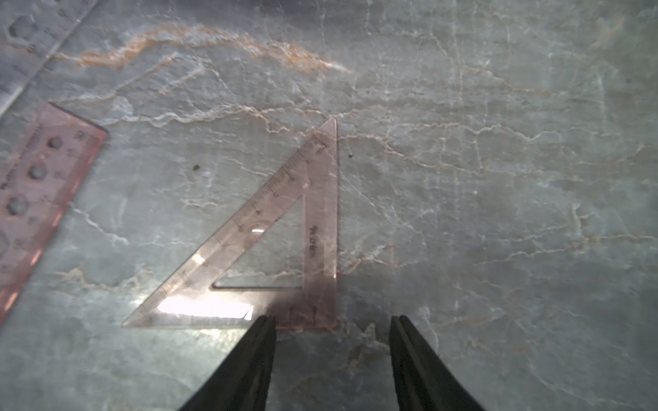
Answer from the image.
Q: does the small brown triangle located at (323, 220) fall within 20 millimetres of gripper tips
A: no
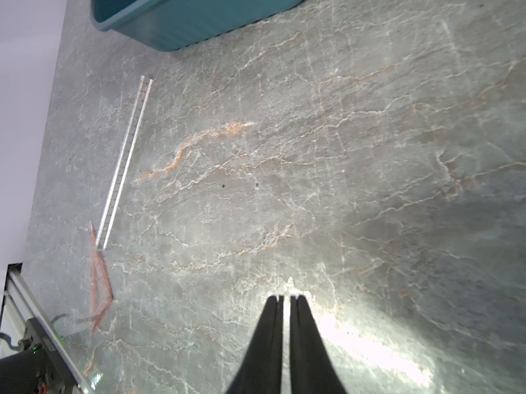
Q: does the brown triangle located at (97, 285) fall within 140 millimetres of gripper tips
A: no
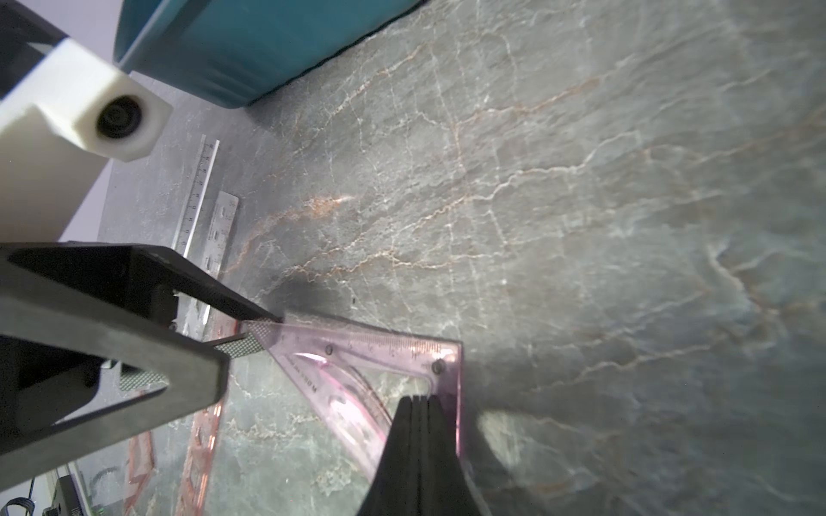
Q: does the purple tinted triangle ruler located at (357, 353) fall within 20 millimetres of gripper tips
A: no
